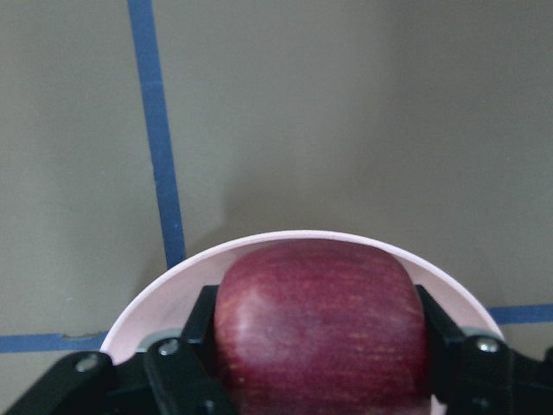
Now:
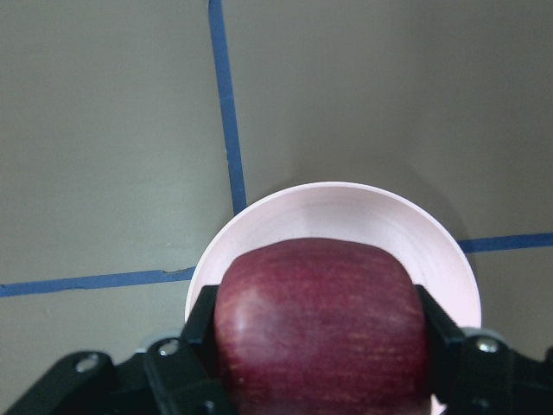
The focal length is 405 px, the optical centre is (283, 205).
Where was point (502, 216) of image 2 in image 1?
out of view
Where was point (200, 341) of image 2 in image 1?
on the gripper
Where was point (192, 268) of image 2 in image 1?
[104, 333]
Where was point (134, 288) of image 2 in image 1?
[23, 356]
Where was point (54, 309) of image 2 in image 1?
out of view
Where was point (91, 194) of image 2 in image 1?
out of view
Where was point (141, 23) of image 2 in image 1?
out of view
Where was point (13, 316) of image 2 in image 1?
out of view
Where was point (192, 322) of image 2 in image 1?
on the gripper
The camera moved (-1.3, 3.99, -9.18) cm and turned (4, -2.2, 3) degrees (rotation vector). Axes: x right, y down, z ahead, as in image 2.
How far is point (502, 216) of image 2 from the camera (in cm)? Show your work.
In image 1: out of view, so can't triangulate
Estimated depth ≈ 28.3 cm
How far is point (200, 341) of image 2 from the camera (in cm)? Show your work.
In image 1: it moves with the camera, so can't triangulate
Estimated depth ≈ 11.4 cm
